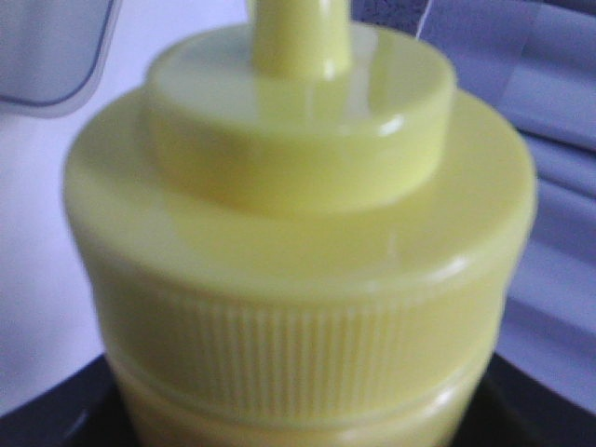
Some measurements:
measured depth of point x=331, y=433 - 0.06 m
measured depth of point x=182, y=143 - 0.06 m
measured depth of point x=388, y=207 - 0.06 m
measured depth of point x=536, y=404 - 0.07 m
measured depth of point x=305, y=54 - 0.06 m
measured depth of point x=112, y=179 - 0.06 m
